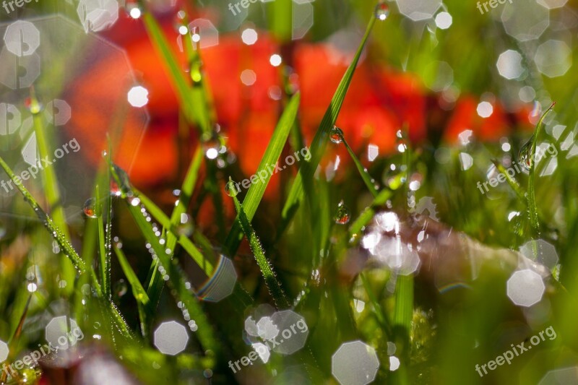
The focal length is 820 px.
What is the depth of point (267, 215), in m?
0.176
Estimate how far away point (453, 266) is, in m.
0.147
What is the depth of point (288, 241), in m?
0.166
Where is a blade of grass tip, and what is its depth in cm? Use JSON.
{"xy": [322, 136], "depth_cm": 15.5}
